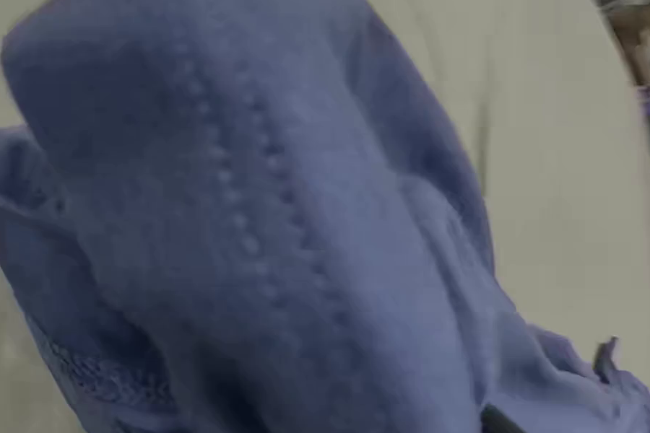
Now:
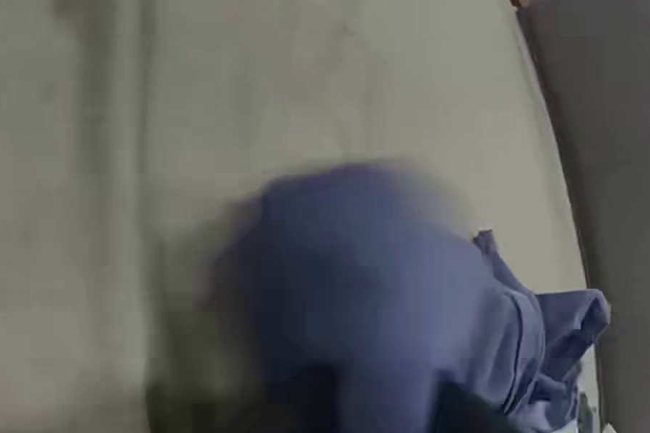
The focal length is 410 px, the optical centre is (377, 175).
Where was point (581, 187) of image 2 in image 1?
out of view
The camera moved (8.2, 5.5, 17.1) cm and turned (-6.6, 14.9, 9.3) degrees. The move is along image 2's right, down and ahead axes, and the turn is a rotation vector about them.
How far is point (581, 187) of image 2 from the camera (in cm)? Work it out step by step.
Same point in image 1: out of view, so can't triangulate
Estimated depth ≈ 97.7 cm
